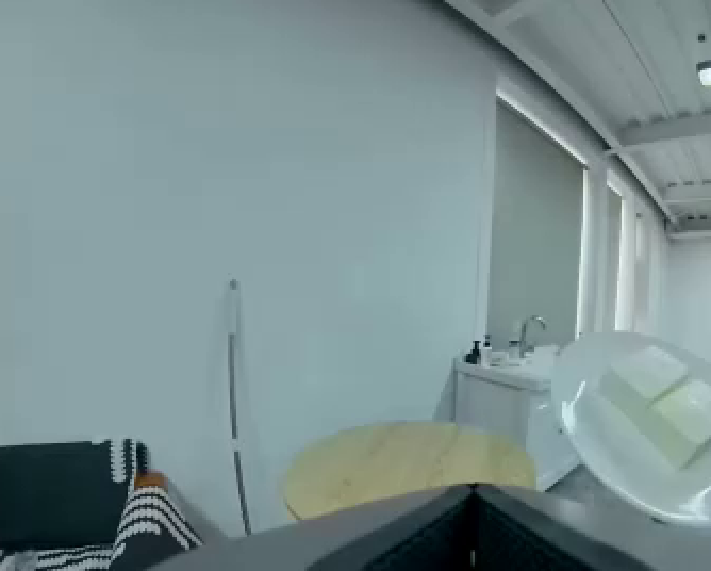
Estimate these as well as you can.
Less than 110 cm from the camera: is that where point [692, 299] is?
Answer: no
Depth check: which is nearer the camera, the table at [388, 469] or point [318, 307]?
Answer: The table at [388, 469] is closer to the camera.
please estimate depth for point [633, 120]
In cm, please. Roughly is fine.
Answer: About 167 cm.
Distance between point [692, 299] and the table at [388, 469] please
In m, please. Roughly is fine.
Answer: That's roughly 4.34 m.
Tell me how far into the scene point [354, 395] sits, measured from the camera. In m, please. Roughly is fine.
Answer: It's about 1.23 m away.
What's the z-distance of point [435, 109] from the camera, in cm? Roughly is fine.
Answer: Its depth is about 135 cm.
